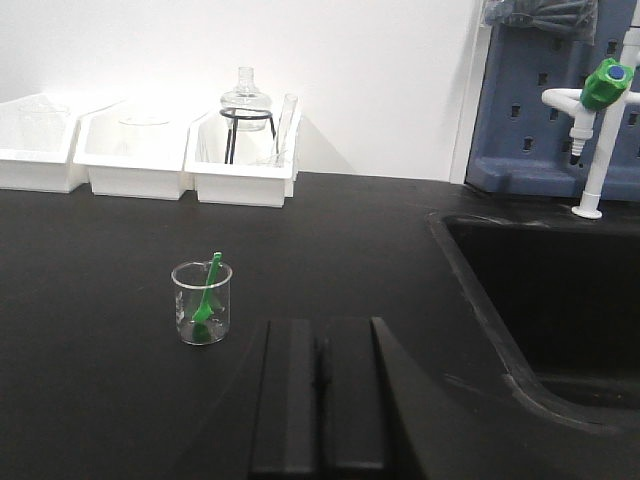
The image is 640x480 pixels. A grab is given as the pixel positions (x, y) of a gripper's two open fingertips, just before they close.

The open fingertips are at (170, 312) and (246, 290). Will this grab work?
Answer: Yes

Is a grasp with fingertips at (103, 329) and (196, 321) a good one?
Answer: No

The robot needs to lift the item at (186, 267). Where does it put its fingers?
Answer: [[159, 296], [243, 290]]

